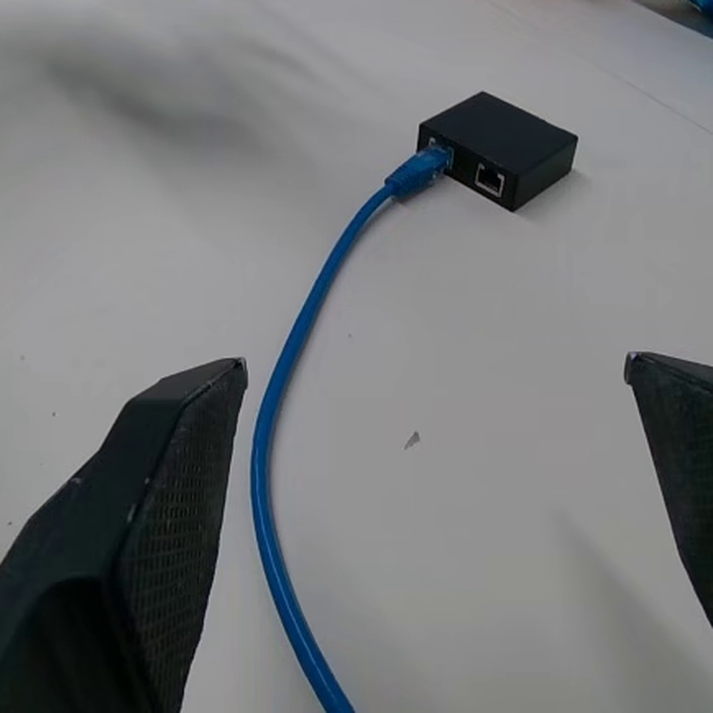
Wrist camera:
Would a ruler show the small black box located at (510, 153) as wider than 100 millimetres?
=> no
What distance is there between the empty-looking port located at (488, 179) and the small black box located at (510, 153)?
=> Around 14 millimetres, point to point.
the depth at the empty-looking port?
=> Roughly 266 millimetres.
